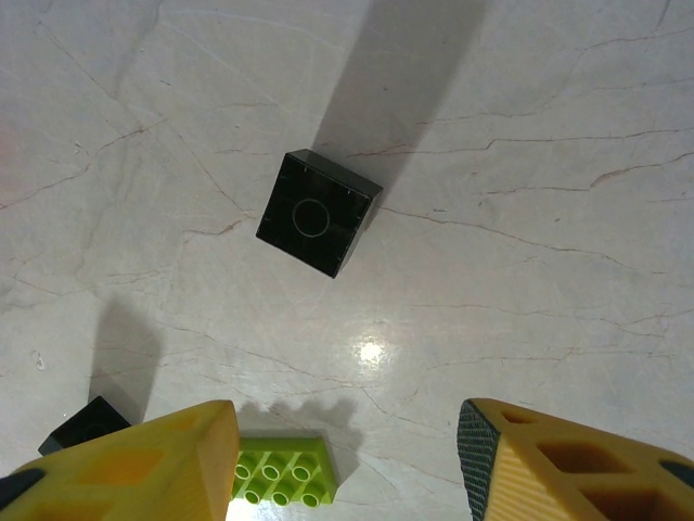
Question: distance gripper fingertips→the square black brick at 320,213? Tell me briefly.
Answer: The square black brick at 320,213 is located 0.071 meters from the end effector's fingertips.

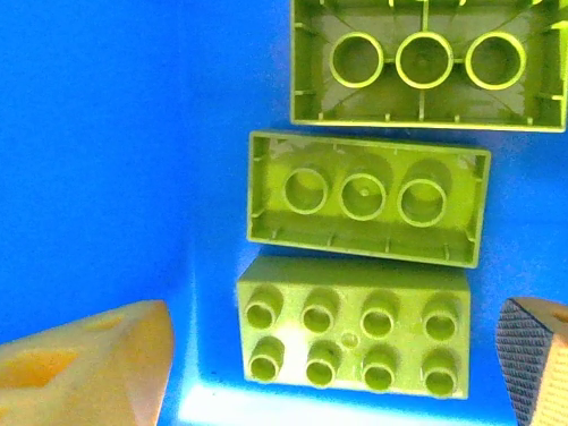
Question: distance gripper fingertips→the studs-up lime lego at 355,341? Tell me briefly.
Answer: The studs-up lime lego at 355,341 is located 0.034 meters from the end effector's fingertips.

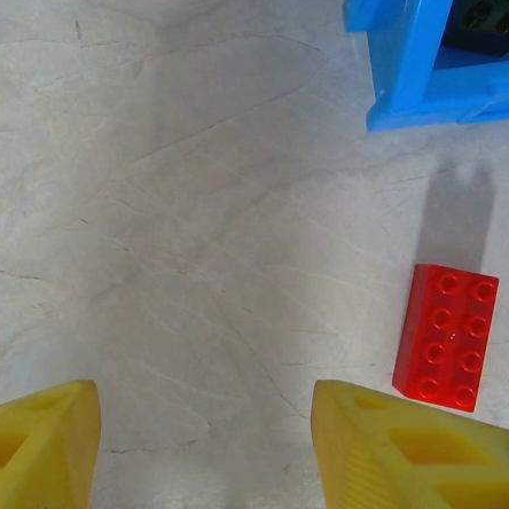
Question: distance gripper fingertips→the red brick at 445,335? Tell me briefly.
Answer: The red brick at 445,335 is located 0.159 meters from the end effector's fingertips.

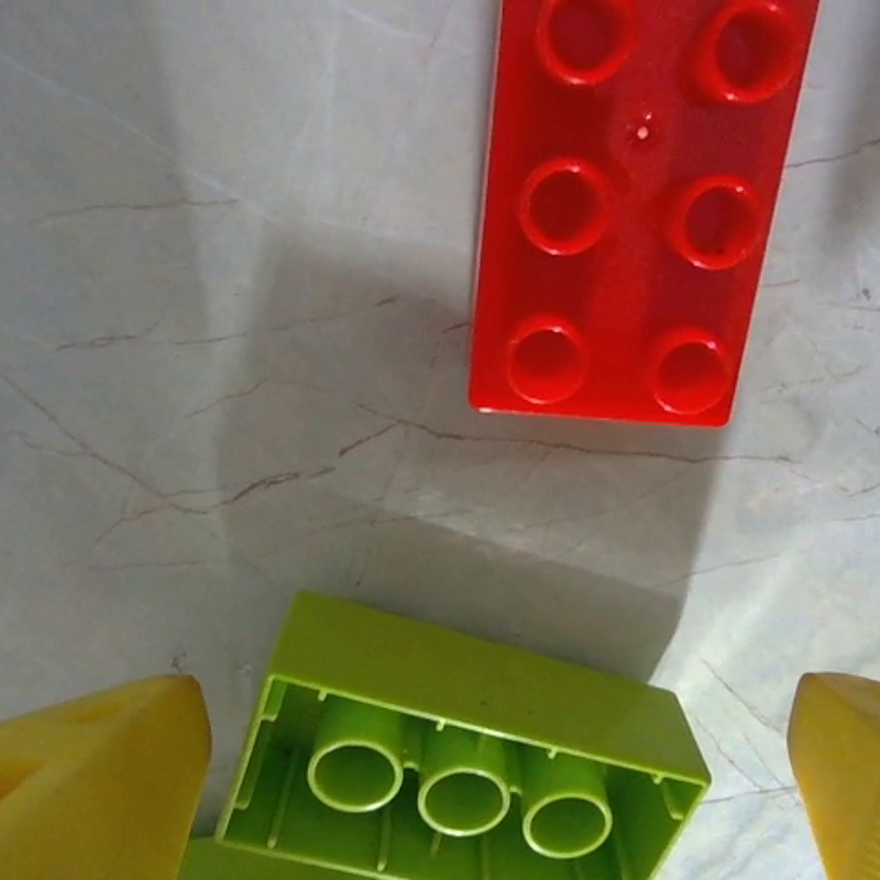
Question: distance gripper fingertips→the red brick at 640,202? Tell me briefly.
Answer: The red brick at 640,202 is located 0.064 meters from the end effector's fingertips.

